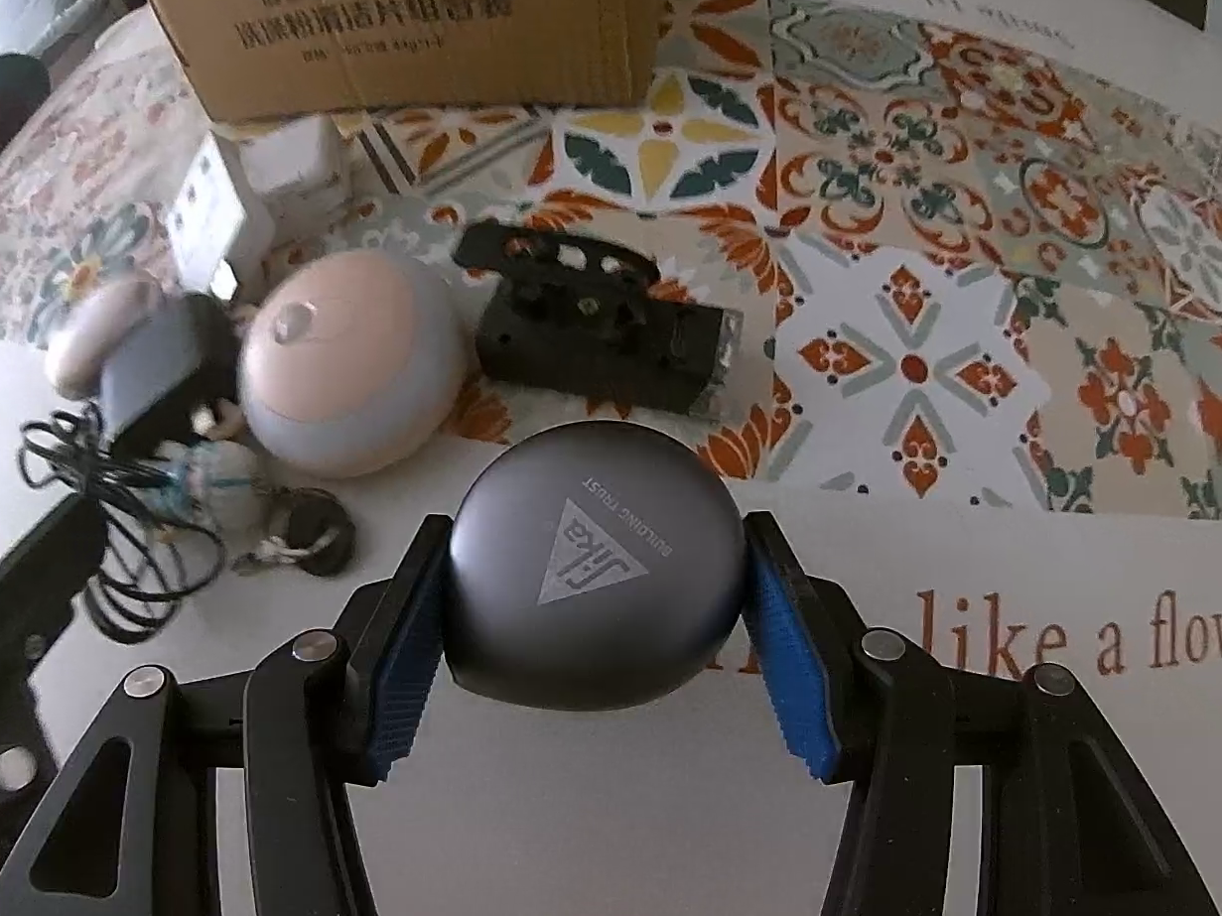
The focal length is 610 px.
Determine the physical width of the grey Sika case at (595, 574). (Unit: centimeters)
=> Around 5.0 cm, I'd say.
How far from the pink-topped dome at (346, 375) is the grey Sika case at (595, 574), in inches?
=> My estimate is 3.5 in.
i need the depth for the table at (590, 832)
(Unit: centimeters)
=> It's about 11.7 cm away.
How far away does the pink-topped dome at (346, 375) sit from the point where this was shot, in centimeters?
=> Approximately 14.8 cm.
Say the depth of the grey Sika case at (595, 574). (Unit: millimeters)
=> Close to 95 mm.
